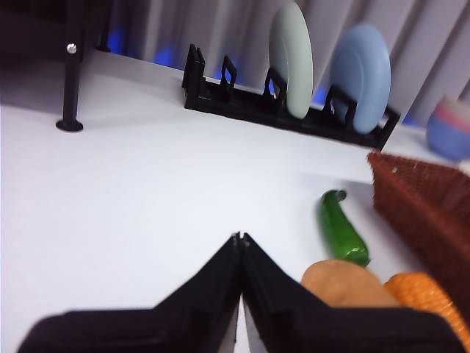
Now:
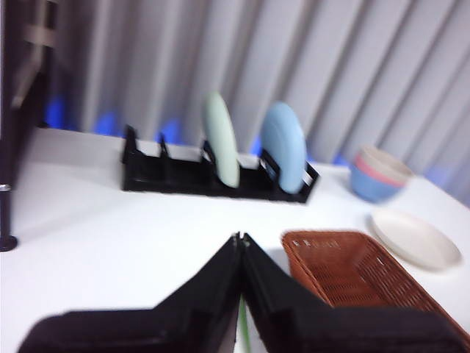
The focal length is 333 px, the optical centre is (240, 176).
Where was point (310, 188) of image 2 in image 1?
[387, 133]
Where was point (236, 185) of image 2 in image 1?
[305, 117]
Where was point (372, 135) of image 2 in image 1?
[451, 94]
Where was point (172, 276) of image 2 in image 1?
[241, 185]
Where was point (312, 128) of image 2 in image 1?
hidden
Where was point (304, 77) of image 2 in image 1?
[381, 16]
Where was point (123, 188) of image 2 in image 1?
[184, 106]
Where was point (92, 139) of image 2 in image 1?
[151, 65]
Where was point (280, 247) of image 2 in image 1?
[356, 181]
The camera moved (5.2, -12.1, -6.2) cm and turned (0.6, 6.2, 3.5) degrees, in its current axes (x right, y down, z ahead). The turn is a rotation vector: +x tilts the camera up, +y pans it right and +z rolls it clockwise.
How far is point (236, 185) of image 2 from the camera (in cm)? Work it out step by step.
Match in image 1: (305, 117)
Lens distortion: small
Without the rotation = (305, 117) rotated by (-0.6, -6.2, -3.5) degrees = (265, 119)
Parallax in y = 119 − 185 = -66 px
Pixels from centre = 119 − 176 = -57 px
Depth = (focal length × move down − pixels from centre × move ahead) / parallax = (333 × (-12.1) − (-57) × (-6.2)) / (-66) = (-4029.3 − 353.4) / (-66) = -4382.7 / (-66) = 66.4 cm
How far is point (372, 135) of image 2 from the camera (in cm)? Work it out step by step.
Match in image 1: (451, 94)
Lens distortion: small
Without the rotation = (451, 94) rotated by (-0.6, -6.2, -3.5) degrees = (398, 91)
Parallax in y = 91 − 135 = -44 px
Pixels from centre = 91 − 176 = -85 px
Depth = (focal length × move down − pixels from centre × move ahead) / parallax = (333 × (-12.1) − (-85) × (-6.2)) / (-44) = (-4029.3 − 527) / (-44) = -4556.3 / (-44) = 103.6 cm
